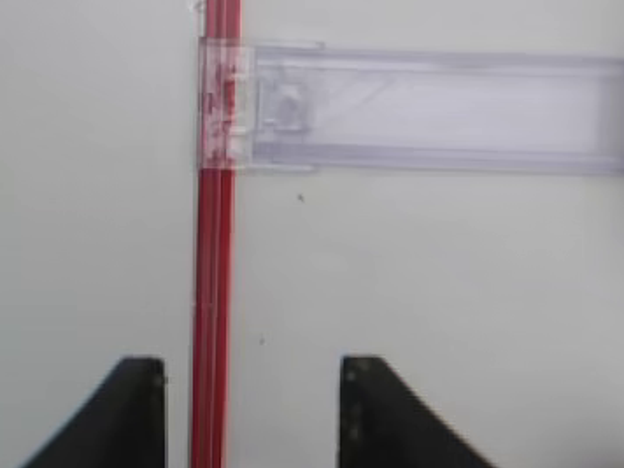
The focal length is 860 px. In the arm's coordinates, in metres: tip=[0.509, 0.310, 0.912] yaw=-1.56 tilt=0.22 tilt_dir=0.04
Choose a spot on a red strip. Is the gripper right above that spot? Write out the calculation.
Red strip: pixel (214, 191)
Going straight down, the gripper lands at: (249, 240)
Offset right in the picture ≈ -0.011 m
Offset up in the picture ≈ 0.015 m
Picture right, in the arm's axes = (cos(yaw), sin(yaw)) = (cos(-1.56), sin(-1.56)) = (0.011, -1.000)
Picture up, in the arm's axes = (-sin(yaw), cos(yaw)) = (1.000, 0.011)
Move = offset right * picture right + offset up * picture up = -0.011 * (0.011, -1.000) + 0.015 * (1.000, 0.011) = (0.015, 0.011) m
Goal = tip + move = (0.509, 0.310) + (0.015, 0.011) = (0.524, 0.321) m
Length of the move = sqrt(0.015^2 + 0.011^2) = 0.019 m
Lined up (within 0.02 m)? 0.019 < 0.02, so yes
